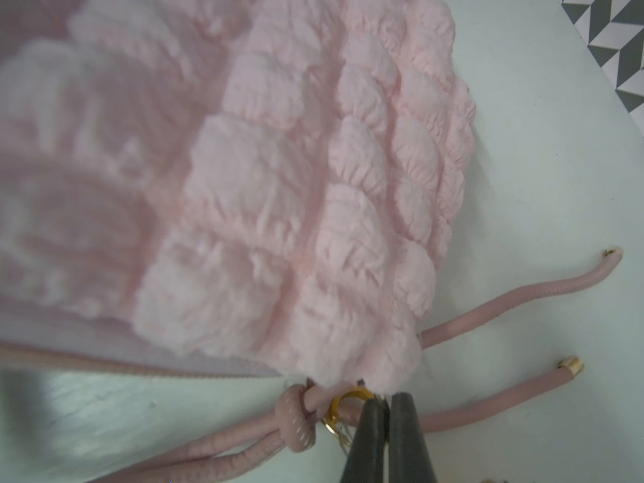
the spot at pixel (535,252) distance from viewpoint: 15.7 cm
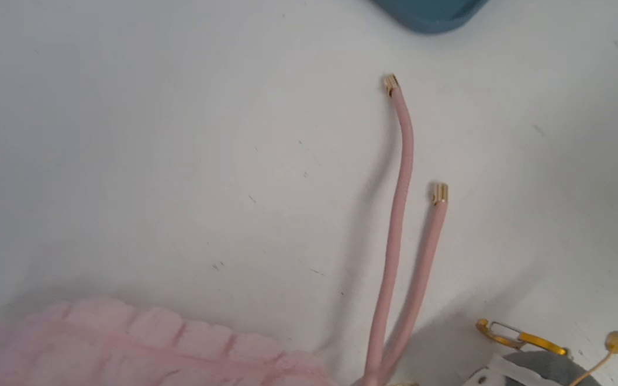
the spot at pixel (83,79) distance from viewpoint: 27.7 cm
